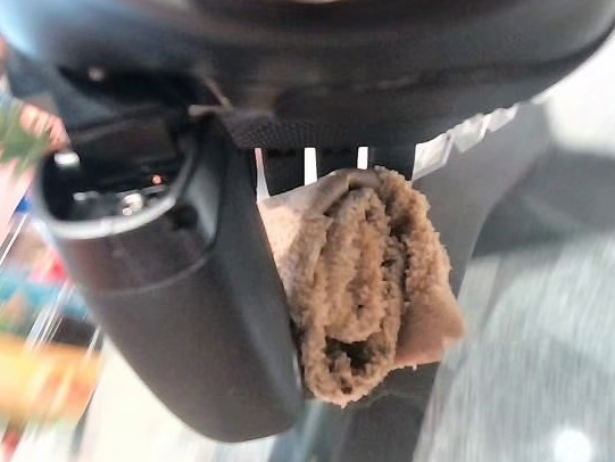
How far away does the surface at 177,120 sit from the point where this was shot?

5.8 cm.

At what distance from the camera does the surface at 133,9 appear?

4.5 cm.

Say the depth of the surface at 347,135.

7.2 cm.

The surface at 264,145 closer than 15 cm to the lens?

Yep.

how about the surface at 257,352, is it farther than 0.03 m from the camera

Yep.

